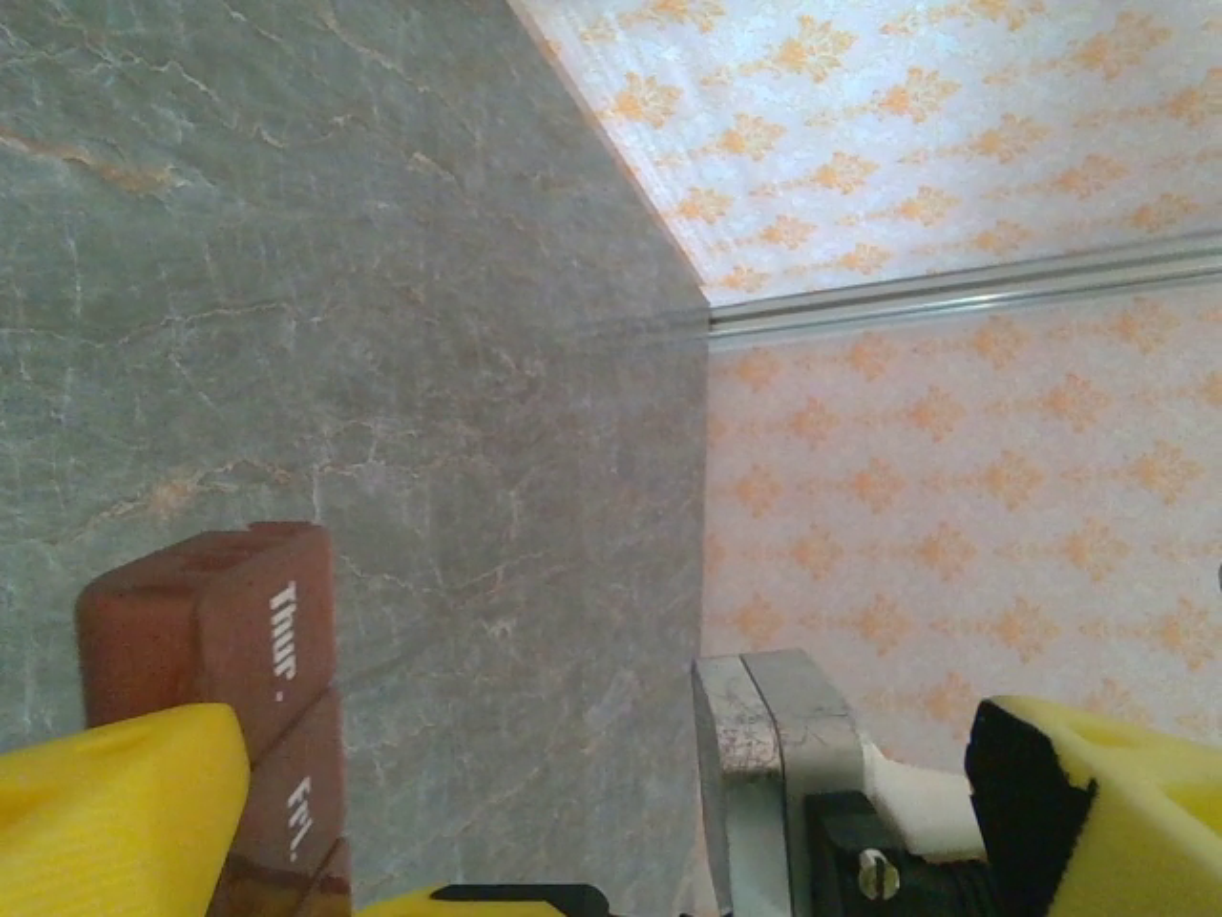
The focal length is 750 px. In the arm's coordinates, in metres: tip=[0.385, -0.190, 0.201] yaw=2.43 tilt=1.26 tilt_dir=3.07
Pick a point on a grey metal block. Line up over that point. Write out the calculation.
Grey metal block: pixel (764, 765)
Spot straight below the gripper: (296, 713)
Error right in the picture ≈ 0.025 m
Error up in the picture ≈ -0.008 m
Picture right, in the arm's axes = (cos(yaw), sin(yaw)) = (cos(2.43), sin(2.43)) = (-0.757, 0.653)
Picture up, in the arm's axes = (-sin(yaw), cos(yaw)) = (-0.653, -0.757)
Move = error right · picture right + error up · picture up = 0.025 · (-0.757, 0.653) + (-0.008) · (-0.653, -0.757) = (-0.014, 0.022) m
Target = tip + move = (0.385, -0.190) + (-0.014, 0.022) = (0.371, -0.168) m
Length of the move = √((-0.014)² + 0.022²) = 0.026 m
Lined up to begin with (within 0.02 m)? 0.026 ≥ 0.02, so no
